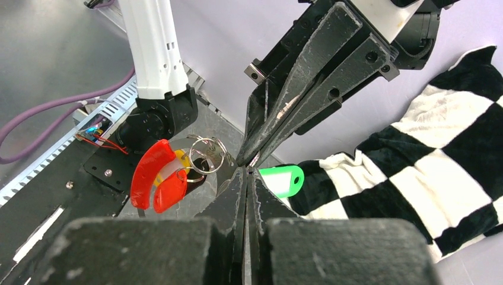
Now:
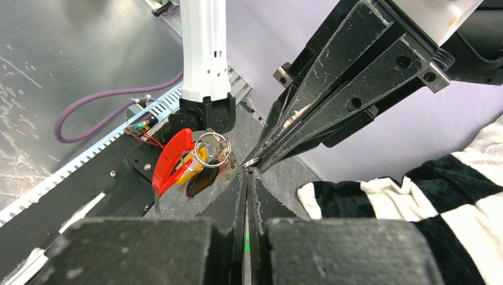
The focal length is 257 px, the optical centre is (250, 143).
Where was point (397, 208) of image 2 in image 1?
[353, 179]
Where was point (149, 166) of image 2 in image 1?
[110, 172]
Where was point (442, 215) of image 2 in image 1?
[390, 178]
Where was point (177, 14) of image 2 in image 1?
[114, 6]
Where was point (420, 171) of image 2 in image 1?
[368, 143]
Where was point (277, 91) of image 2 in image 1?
[230, 81]
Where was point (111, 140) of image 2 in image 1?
[61, 149]
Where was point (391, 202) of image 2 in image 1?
[348, 174]
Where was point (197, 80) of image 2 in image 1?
[153, 76]
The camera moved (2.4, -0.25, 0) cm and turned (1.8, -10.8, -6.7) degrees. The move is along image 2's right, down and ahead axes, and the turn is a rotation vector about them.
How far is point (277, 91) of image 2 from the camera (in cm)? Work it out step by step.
Match in image 1: (230, 81)
Lens distortion: small
Without the rotation = (230, 81) rotated by (-1.8, 10.8, 6.7) degrees = (285, 90)
Disparity in x = 285 − 277 = 8 px, too small to triangulate
Estimated depth ≈ 70.1 cm
